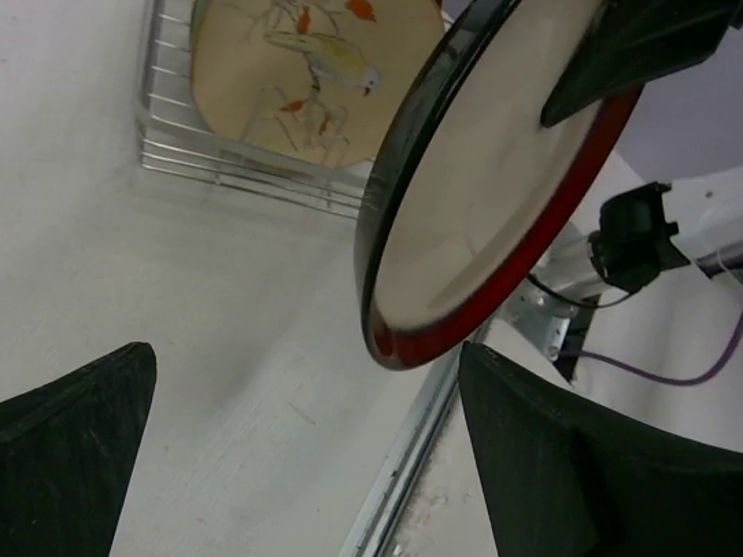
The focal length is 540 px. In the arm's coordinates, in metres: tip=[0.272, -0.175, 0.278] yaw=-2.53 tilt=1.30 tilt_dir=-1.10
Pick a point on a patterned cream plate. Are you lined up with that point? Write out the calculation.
Patterned cream plate: at (296, 72)
Where the gripper would land, going straight down: (141, 451)
Gap right in the image ~ 0.068 m
Gap up in the image ~ 0.285 m
Image right, in the arm's axes = (cos(yaw), sin(yaw)) = (cos(-2.53), sin(-2.53)) = (-0.819, -0.574)
Image up, in the arm's axes = (-sin(yaw), cos(yaw)) = (0.574, -0.819)
Move = gap right * image right + gap up * image up = 0.068 * (-0.819, -0.574) + 0.285 * (0.574, -0.819) = (0.108, -0.272) m
Target = tip + move = (0.272, -0.175) + (0.108, -0.272) = (0.380, -0.447) m
Length of the move = sqrt(0.108**2 + (-0.272)**2) = 0.293 m
Lined up (within 0.02 m)? 0.293 >= 0.02, so no
